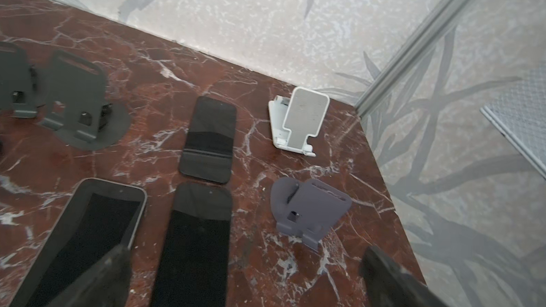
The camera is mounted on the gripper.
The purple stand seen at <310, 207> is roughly 0.094 m across.
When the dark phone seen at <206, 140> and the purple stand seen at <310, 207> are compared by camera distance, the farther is the dark phone.
